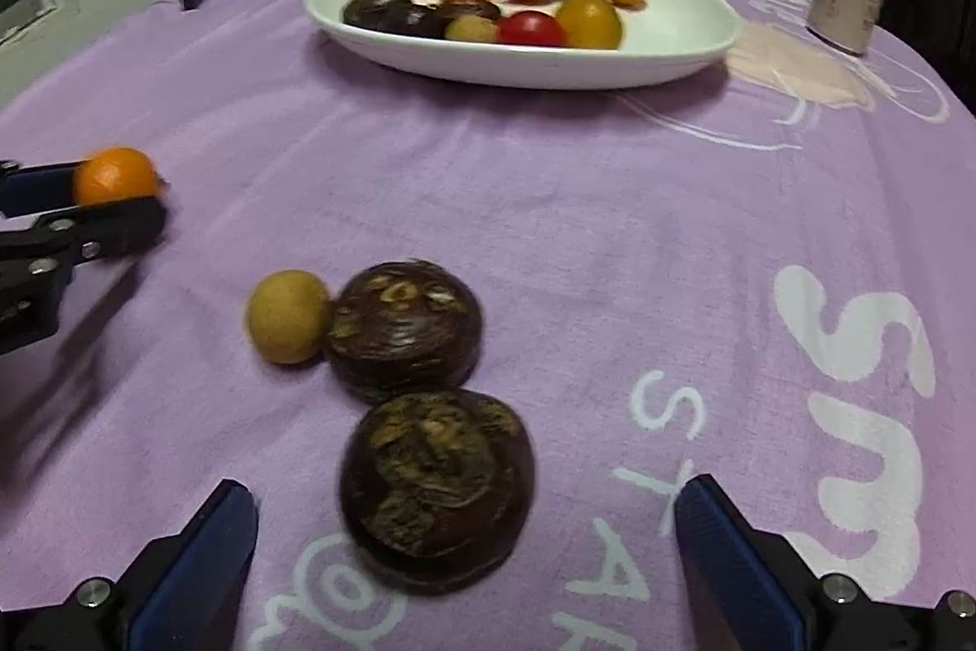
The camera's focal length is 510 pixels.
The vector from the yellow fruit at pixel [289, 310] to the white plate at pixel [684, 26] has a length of 29.4 cm.
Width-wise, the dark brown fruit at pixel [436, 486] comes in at 3.9 cm.
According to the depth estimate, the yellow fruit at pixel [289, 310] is 12.4 cm from the camera.
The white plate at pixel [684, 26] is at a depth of 25.8 cm.
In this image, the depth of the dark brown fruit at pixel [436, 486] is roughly 9.3 cm.
